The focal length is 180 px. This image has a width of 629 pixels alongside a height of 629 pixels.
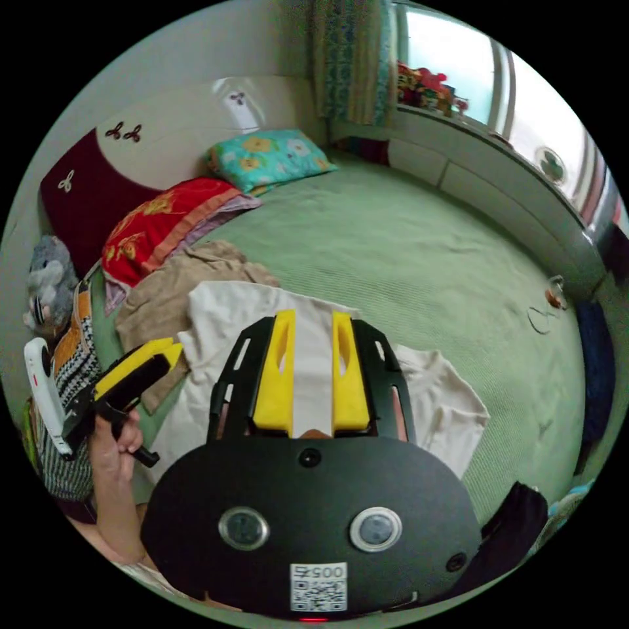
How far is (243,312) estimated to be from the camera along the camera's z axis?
0.37 metres

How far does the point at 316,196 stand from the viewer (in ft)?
2.32

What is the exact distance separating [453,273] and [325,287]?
43.2 cm

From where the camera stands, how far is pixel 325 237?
534 millimetres

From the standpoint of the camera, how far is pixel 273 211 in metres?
0.64

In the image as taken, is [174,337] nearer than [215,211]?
Yes

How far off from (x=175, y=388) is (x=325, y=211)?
28.45 inches

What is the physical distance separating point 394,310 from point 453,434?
299 mm

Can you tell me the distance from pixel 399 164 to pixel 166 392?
1.74 metres

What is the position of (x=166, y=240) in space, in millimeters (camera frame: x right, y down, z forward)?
(-542, -280, 493)

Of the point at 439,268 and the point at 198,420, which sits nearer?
the point at 198,420

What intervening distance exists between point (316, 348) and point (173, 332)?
0.32 meters

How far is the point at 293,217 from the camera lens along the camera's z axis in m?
0.61

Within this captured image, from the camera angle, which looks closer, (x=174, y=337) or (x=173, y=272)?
(x=174, y=337)

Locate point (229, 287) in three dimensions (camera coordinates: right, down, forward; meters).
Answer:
(-0.193, -0.066, 0.379)

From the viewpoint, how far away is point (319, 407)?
29.8 cm

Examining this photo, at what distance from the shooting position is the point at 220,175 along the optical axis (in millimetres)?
653

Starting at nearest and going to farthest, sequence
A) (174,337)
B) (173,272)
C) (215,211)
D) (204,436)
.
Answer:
(204,436) < (174,337) < (173,272) < (215,211)

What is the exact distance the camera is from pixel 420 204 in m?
0.73

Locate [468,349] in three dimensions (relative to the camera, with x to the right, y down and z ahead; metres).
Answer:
(0.367, 0.076, 0.346)

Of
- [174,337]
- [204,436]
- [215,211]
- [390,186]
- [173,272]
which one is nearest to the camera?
[204,436]

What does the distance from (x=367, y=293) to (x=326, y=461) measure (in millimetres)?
405

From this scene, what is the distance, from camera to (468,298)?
43.4 centimetres
